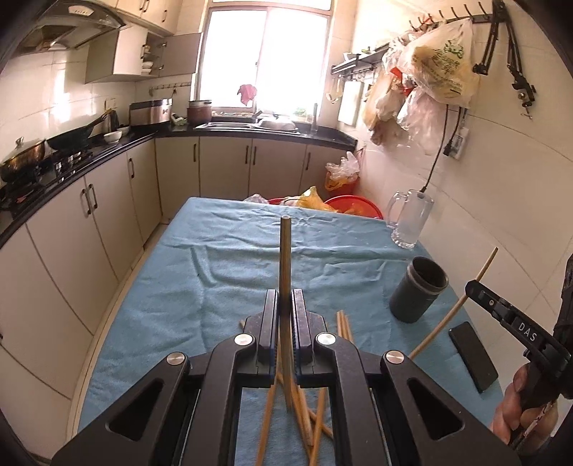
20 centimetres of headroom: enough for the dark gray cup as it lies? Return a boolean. true
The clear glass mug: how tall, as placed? 14.6 centimetres
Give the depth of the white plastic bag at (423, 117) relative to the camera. 59.0 centimetres
